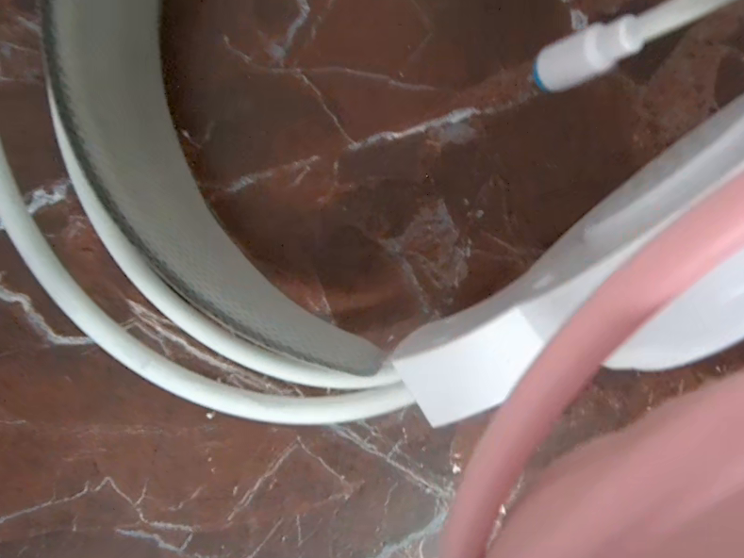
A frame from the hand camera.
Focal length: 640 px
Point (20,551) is zero centimetres above the tabletop.
